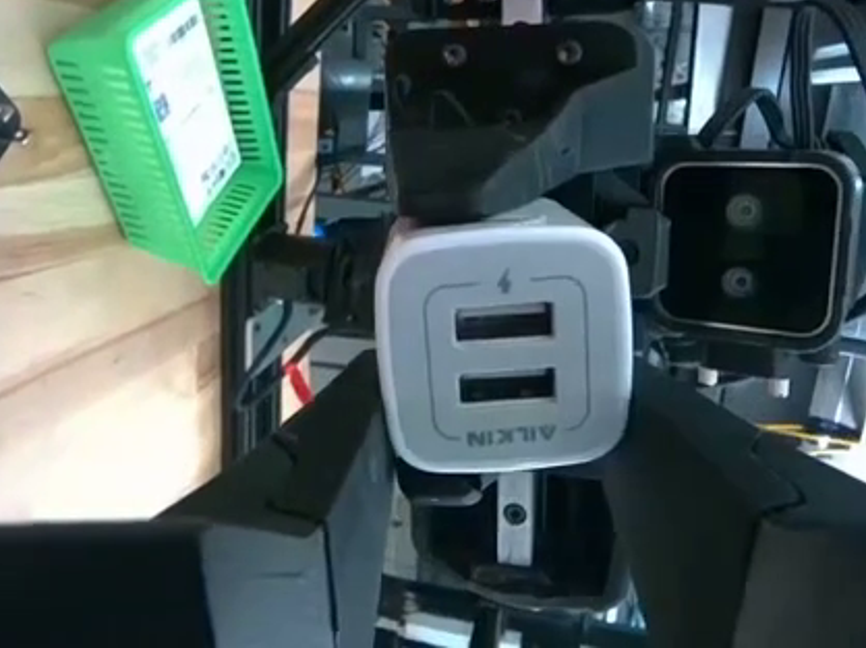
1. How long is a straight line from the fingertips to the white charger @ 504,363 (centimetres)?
2.5 cm.
